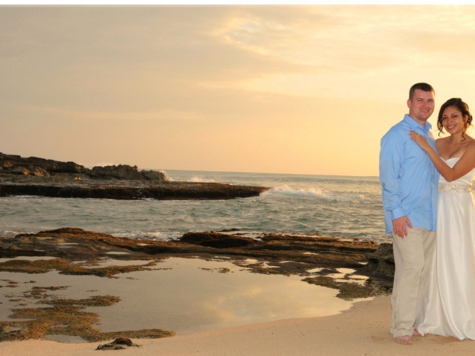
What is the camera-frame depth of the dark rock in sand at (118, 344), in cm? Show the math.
Edge pixels: (96, 349), (137, 344)
Real span across the line of sight: about 33.0 cm
Apparent span = sqrt((137 - 96)^2 + (349 - 344)^2) = 41 px
Focal length: about 520 px
Depth = focal length * real span / apparent span = 520 * 33.0 / 41 = 418.5 cm
